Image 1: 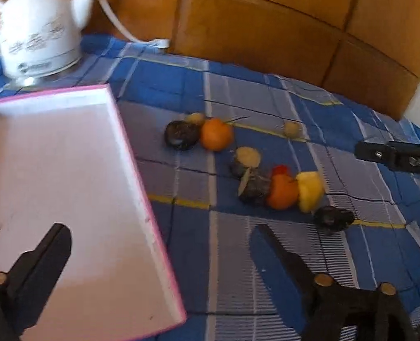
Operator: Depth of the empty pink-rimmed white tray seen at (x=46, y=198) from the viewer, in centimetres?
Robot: ~20.7cm.
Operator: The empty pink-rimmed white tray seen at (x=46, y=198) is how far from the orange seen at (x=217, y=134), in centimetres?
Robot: ~20.5cm.
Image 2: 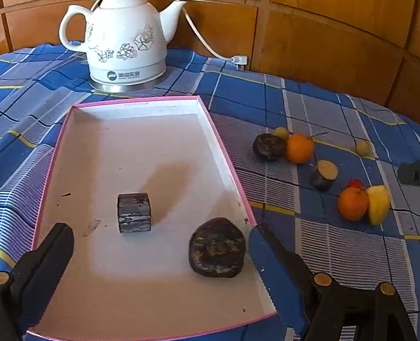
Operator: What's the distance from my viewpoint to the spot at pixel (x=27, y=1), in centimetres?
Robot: ~46.3cm.
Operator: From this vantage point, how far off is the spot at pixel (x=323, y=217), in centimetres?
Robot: ~27.4cm.
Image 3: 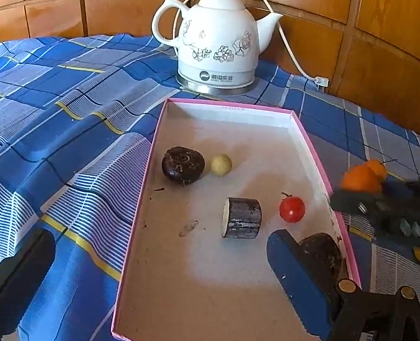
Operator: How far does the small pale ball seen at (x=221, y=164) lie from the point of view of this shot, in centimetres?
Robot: ~26.9cm.
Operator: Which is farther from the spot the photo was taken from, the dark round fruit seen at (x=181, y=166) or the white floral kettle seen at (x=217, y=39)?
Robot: The white floral kettle.
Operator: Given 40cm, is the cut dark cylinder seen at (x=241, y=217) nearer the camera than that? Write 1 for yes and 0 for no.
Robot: 1
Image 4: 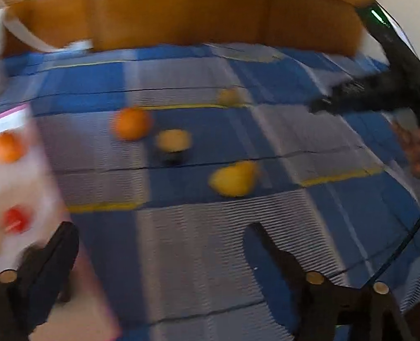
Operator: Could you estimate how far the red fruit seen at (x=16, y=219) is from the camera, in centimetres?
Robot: ~16.8cm.
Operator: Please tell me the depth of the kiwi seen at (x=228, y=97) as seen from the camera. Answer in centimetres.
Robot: ~35.7cm.
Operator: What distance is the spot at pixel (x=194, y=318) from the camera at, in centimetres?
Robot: ~17.1cm.
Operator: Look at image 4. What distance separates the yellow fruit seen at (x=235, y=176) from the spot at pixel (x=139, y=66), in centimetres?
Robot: ~28.8cm.
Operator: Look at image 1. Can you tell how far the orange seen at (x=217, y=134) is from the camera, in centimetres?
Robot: ~30.6cm.
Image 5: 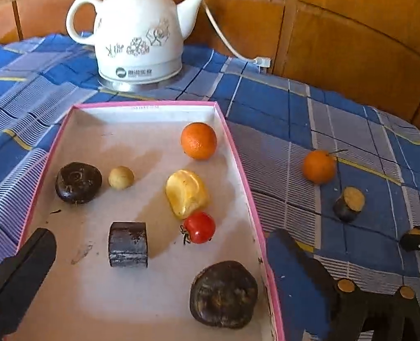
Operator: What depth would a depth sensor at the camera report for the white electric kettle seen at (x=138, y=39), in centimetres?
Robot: ~31.9cm.
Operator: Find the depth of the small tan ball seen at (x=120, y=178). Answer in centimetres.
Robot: ~22.5cm.
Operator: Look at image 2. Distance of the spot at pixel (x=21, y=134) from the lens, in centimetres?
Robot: ~28.7cm.
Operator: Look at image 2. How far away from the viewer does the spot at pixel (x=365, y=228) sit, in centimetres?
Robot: ~27.0cm.
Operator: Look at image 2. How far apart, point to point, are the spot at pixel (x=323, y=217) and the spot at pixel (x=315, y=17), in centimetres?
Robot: ~43.5cm.
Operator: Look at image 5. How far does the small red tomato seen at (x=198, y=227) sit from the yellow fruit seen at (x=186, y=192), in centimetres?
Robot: ~3.4cm.
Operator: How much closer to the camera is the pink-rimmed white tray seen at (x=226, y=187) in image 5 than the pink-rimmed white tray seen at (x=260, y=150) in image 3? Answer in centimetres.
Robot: 6.7cm.
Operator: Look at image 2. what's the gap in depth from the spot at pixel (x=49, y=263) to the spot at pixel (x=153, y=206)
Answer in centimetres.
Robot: ~17.2cm.
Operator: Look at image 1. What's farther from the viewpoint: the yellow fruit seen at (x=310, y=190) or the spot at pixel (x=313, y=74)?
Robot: The spot at pixel (x=313, y=74).
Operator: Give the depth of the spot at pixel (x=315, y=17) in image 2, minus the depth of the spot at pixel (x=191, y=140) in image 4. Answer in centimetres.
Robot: 14.7cm.
